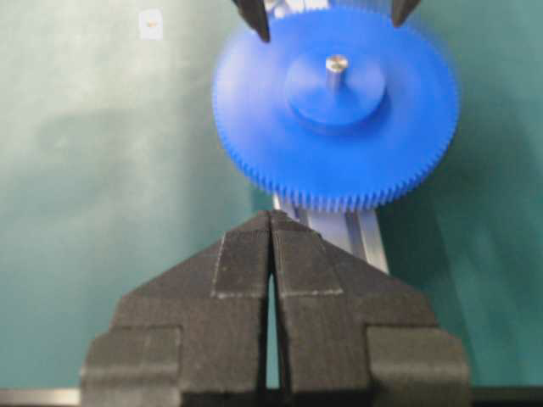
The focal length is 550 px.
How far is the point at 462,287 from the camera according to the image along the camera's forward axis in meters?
0.34

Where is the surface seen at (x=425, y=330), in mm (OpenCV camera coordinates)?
(23, 17, 81)

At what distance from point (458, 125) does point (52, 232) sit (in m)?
0.29

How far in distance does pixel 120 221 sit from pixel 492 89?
280 millimetres

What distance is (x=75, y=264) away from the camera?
353 mm

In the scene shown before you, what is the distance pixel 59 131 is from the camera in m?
0.40

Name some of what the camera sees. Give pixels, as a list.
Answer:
- shaft [335,68]

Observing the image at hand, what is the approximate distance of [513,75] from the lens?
406mm

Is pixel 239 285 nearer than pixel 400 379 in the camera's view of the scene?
No

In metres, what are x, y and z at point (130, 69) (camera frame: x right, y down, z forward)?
(-0.105, -0.109, 0.420)

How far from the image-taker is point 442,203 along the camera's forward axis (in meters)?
0.36

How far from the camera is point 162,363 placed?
7.8 cm

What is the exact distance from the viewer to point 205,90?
40.8 centimetres

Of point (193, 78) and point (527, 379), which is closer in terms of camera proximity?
point (527, 379)

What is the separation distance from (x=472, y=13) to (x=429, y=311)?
40.9cm

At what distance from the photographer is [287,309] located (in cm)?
9.6

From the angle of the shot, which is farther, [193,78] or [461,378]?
[193,78]

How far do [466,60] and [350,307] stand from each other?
1.224 feet
